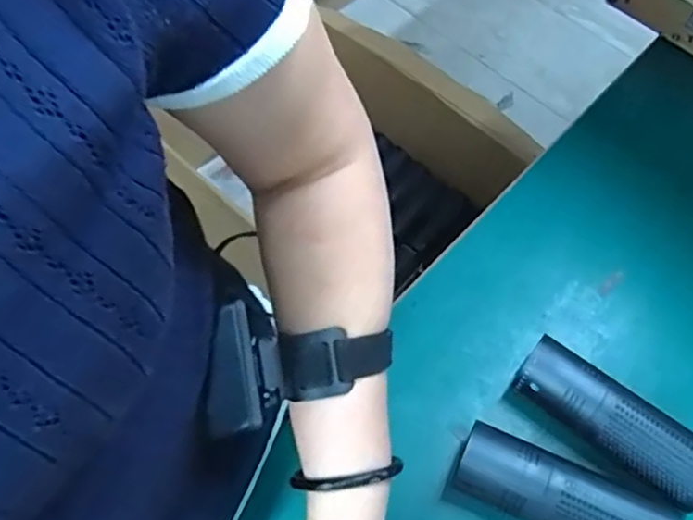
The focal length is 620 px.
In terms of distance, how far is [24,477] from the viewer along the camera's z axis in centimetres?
18.9

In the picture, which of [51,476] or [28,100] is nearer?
[28,100]

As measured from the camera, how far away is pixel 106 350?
0.638 ft

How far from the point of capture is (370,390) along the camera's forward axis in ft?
1.12

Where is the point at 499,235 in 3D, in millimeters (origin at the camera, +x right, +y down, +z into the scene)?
(151, -24, 598)

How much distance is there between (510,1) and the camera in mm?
1694

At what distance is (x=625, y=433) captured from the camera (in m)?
0.47

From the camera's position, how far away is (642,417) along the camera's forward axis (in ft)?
1.54

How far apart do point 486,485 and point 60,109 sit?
0.41 metres

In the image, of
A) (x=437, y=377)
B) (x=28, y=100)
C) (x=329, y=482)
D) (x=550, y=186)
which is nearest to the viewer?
(x=28, y=100)

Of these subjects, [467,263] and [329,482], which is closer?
[329,482]

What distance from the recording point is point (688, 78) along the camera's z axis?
0.67 meters

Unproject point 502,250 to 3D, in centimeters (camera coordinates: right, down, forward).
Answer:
(15.2, -0.9, 59.1)

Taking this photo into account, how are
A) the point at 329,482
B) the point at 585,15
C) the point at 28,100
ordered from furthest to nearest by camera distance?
the point at 585,15 > the point at 329,482 > the point at 28,100

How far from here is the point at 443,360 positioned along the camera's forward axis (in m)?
0.55

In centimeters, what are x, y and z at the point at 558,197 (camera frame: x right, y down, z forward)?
(21.7, -6.4, 61.5)

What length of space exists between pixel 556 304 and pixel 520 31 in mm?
1291

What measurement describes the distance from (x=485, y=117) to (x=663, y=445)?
2.588 ft

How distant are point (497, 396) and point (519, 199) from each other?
0.20m

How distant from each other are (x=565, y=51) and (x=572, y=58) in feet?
0.10

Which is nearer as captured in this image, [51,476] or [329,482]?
[51,476]

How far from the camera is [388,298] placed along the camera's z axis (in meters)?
0.35

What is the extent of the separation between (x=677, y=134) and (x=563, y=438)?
360 millimetres
